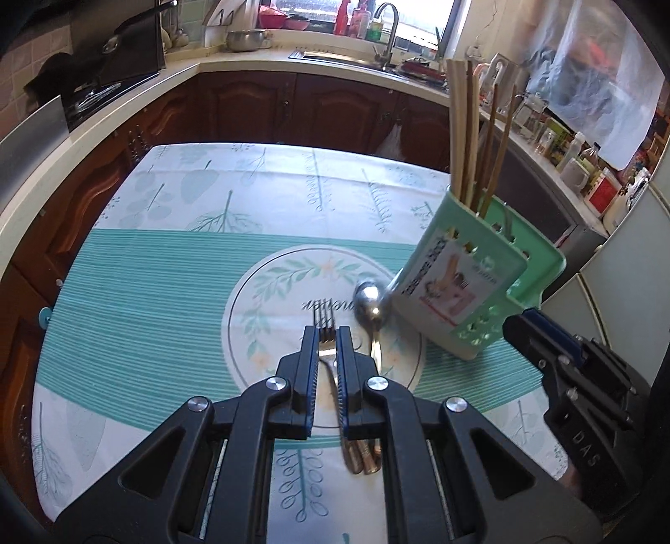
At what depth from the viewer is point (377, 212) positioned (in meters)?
0.36

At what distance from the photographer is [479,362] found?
0.767 feet

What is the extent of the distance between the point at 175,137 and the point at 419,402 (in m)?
0.86

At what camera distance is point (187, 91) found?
601 millimetres

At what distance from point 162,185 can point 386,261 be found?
1.114ft

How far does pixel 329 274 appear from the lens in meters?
0.27

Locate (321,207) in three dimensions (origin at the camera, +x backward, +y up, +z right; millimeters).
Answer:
(-339, 75, -9)

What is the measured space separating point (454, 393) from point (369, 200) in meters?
0.28

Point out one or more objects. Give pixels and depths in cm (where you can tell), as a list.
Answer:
- green utensil holder (473, 289): 18.2 cm
- fork (325, 331)
- table (147, 293): 21.5 cm

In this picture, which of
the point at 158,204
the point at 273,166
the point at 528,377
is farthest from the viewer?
the point at 273,166

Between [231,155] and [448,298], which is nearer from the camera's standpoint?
[448,298]

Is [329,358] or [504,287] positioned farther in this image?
[329,358]

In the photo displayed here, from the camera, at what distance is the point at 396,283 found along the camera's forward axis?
25.2cm

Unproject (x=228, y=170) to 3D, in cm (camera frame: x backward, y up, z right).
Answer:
(-35.9, 14.3, -15.5)

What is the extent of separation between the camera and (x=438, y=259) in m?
0.20

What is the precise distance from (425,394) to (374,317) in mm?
92

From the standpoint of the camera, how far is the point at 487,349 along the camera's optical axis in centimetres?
24.6

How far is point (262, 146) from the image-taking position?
0.42 meters
